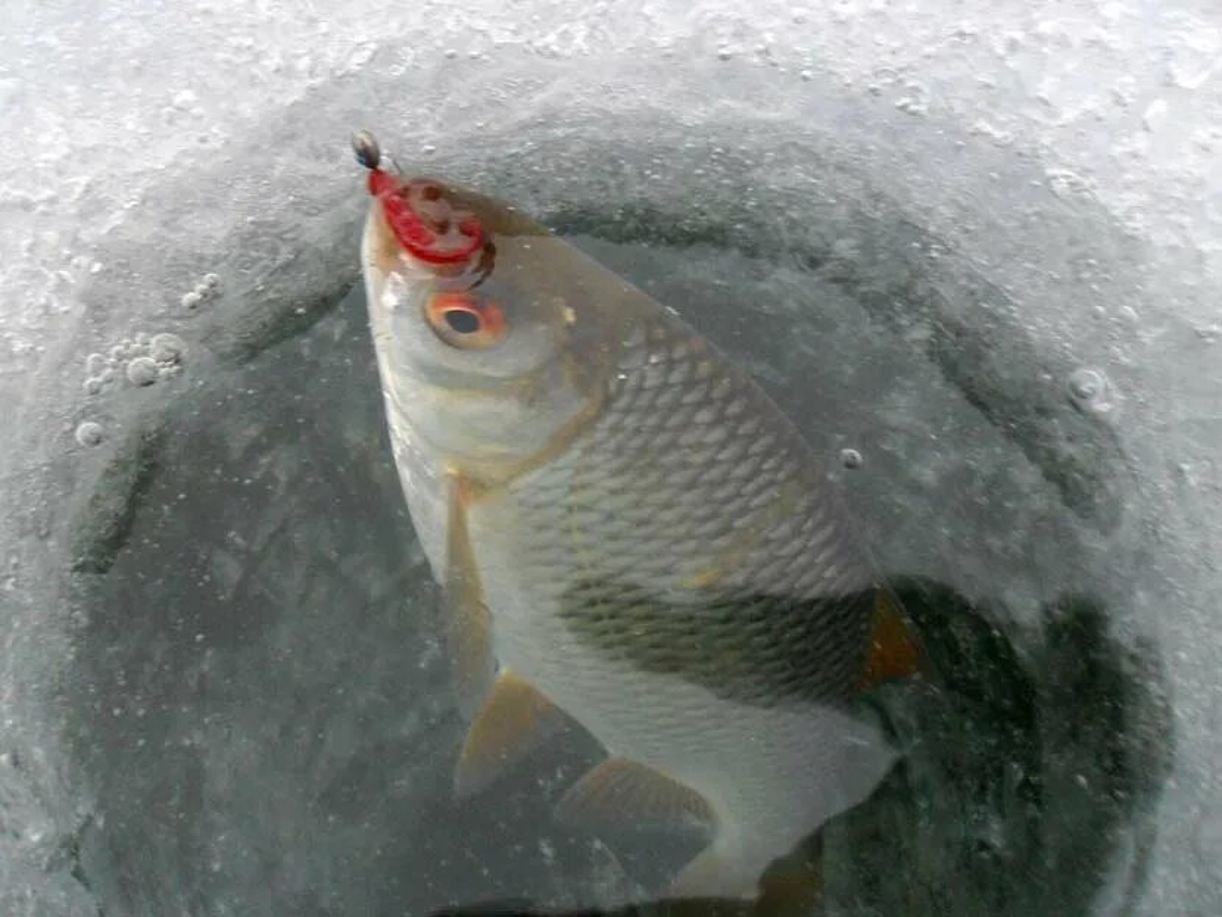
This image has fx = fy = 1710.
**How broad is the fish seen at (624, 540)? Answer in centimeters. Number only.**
7.5

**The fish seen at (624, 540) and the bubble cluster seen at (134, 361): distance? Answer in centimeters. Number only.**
15.1

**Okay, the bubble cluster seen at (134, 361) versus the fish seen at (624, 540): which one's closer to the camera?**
fish

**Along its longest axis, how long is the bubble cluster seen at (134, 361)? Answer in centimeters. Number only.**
2.4

